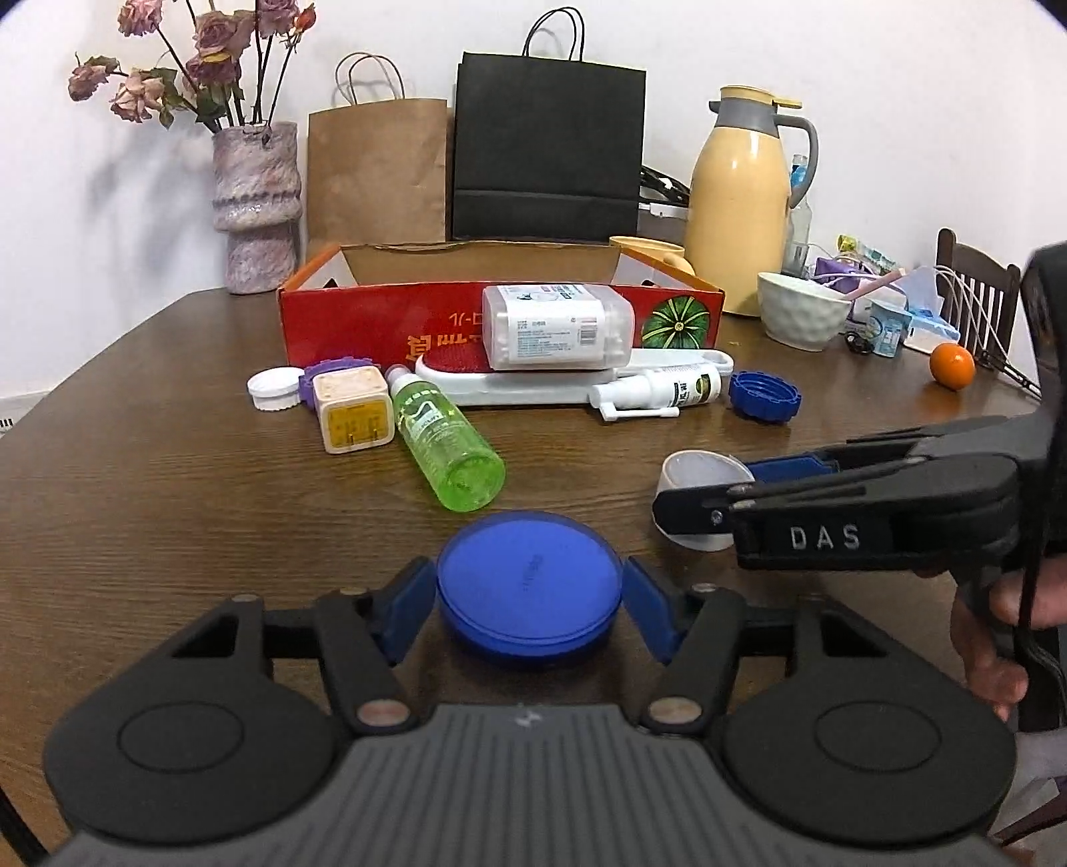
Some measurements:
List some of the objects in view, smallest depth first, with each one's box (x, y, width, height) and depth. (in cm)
green plastic bottle: [387, 365, 119, 147]; 21.0 cm
clear plastic container: [483, 283, 152, 88]; 26.9 cm
white bottle cap: [385, 365, 39, 32]; 28.2 cm
white bottle cap: [247, 367, 56, 44]; 28.5 cm
red cardboard box: [279, 241, 445, 126]; 30.6 cm
blue bottle cap: [729, 371, 73, 52]; 30.7 cm
yellow thermos jug: [685, 86, 133, 230]; 51.4 cm
black paper bag: [452, 9, 194, 233]; 56.6 cm

